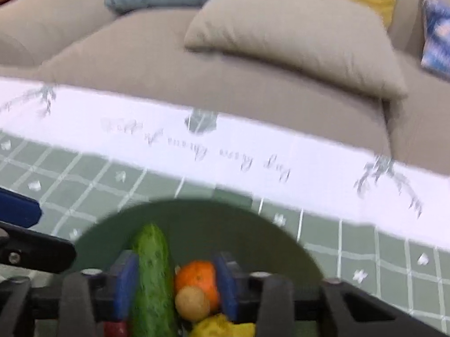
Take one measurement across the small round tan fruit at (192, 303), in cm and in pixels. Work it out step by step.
Physical size ≈ 2.4 cm
Edge pixels: (177, 311), (206, 297)
Apparent size = √((206 - 177)² + (311 - 297)²) = 32 px
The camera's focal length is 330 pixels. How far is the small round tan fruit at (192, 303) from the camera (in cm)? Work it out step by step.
Depth = focal length · physical size / apparent size = 330 · 2.4 / 32 = 24.8 cm
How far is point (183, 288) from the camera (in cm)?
24.3
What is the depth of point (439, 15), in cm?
64.2
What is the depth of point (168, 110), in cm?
49.8
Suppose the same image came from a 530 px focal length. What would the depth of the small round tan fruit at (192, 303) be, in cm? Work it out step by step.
Depth = focal length · physical size / apparent size = 530 · 2.4 / 32 = 39.8 cm
